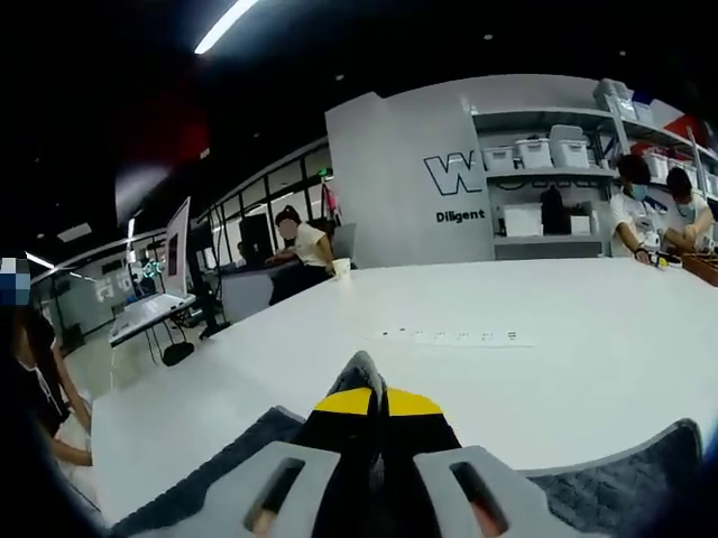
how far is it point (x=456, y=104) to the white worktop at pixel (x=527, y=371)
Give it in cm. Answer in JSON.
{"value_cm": 280.6}
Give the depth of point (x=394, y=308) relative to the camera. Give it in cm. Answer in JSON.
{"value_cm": 55.6}
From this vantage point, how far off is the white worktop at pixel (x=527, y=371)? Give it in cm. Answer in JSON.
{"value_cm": 23.9}
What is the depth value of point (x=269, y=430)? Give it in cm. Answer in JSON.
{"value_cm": 20.1}
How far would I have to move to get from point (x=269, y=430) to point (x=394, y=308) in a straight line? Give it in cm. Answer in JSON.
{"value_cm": 40.2}
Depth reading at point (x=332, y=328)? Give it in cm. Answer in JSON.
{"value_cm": 49.7}
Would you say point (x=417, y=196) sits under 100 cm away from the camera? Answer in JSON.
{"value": false}
